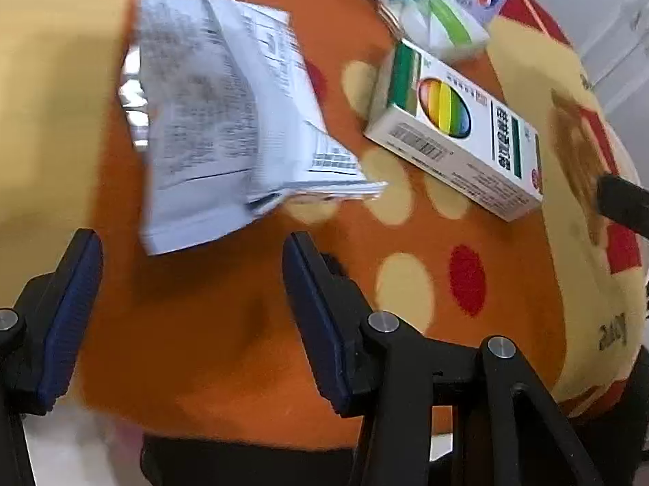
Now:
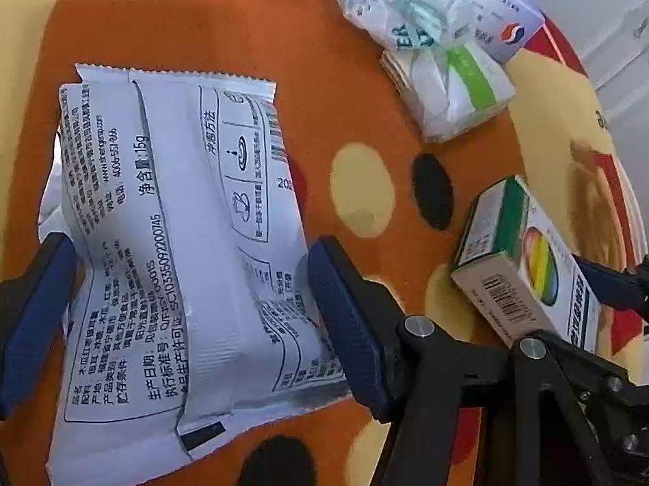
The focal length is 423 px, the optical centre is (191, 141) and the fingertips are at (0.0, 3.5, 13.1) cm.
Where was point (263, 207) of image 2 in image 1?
[294, 75]
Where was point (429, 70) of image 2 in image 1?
[414, 15]
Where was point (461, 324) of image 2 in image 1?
[456, 204]
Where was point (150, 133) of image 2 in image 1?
[215, 17]
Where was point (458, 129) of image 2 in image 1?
[440, 56]
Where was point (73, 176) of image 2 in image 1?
[154, 45]
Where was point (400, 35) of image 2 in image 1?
out of view
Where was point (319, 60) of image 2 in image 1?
[330, 8]
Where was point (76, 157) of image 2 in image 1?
[157, 32]
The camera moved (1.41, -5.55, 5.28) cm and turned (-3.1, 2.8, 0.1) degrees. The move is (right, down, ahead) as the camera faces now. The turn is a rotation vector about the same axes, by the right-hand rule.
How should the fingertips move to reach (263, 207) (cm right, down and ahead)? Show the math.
Same point in image 1: (294, 75)
Lens distortion: small
Without the rotation = (294, 75) rotated by (3.1, -2.8, -0.1) degrees = (273, 52)
Disparity in y = 52 - 207 = -155 px
Pixels from centre = 52 - 141 = -89 px
Depth = (focal length * move down - pixels from centre * move ahead) / disparity = (423 * (-5.55) - (-89) * 5.28) / (-155) = (-2347.65 - (-469.92)) / (-155) = -1877.73 / (-155) = 12.1 cm
Right of the camera = (x - centre x) * depth / focal length = (263 - 191) * 12.1 / 423 = 2.1 cm
Down from the camera = (y - centre y) * depth / focal length = (207 - 141) * 12.1 / 423 = 1.9 cm
From the fingertips = (right, down, depth) - fingertips = (2.1, 1.9, 12.1) - (0.0, 3.5, 13.1) = (2.1, -1.6, -1.0) cm
Between the fingers? maybe
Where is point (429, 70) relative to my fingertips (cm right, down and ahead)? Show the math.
Same point in image 1: (414, 15)
Lens distortion: too large to triangulate
Depth by eye ≈ 16.9 cm
Right of the camera ≈ 10.9 cm
Down from the camera ≈ -3.2 cm
From the fingertips = (right, down, depth) - fingertips = (10.9, -3.2, 16.9) - (0.0, 3.5, 13.1) = (10.9, -6.7, 3.8) cm
Between the fingers? no
